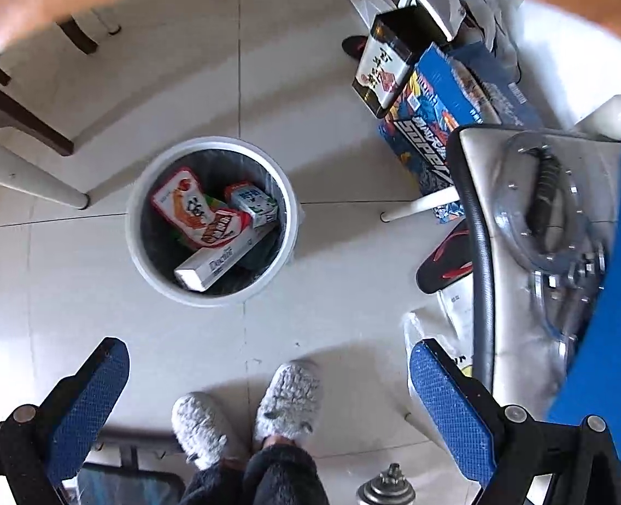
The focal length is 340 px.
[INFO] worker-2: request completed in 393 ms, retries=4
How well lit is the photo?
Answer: Brightly lit, with soft shadows
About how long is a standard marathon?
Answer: About 42.2 kilometres
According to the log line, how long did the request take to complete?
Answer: 393 ms
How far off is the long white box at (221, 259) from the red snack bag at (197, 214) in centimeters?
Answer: Best guess: 7.6 cm.
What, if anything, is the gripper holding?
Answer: The gripper is open and isn't holding anything.
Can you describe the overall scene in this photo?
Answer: The view looks down on a pale tiled floor with a round bin holding a few packages near the middle. A person in fluffy grey slippers stands at the bottom, between the two blue-padded gripper jaws. Colourful boxes, a dark slipper and a silvery padded surface with a clear plastic item on it fill the right side.
